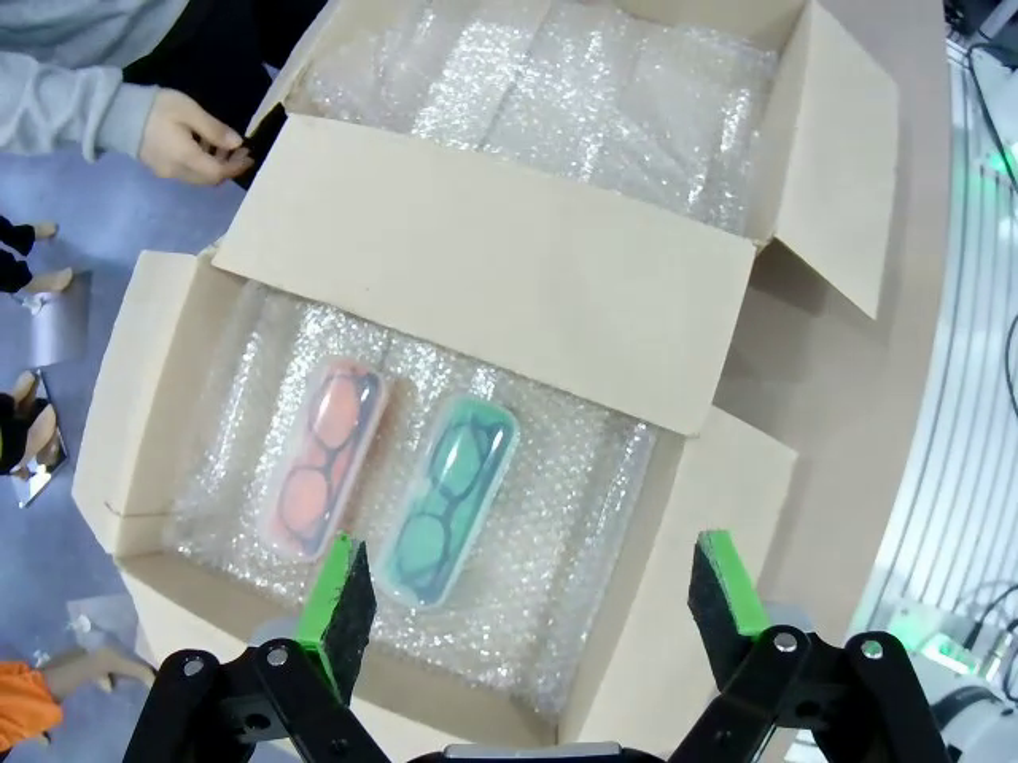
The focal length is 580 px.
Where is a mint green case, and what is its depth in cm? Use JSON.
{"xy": [449, 496], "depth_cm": 39.8}
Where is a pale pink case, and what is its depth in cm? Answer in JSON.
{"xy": [328, 453], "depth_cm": 43.8}
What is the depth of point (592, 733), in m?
0.306
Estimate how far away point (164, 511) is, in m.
0.404
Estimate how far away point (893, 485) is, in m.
0.397
